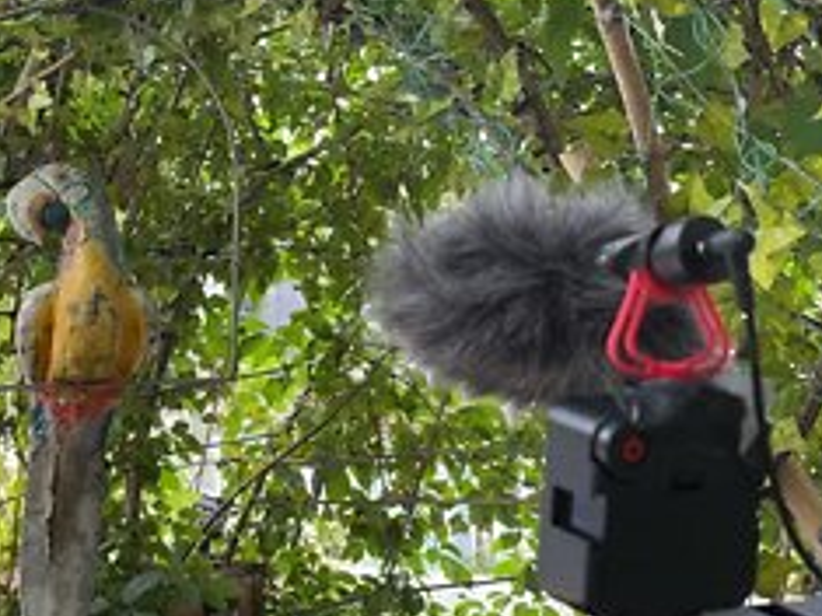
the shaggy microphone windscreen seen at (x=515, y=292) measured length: 107 mm.
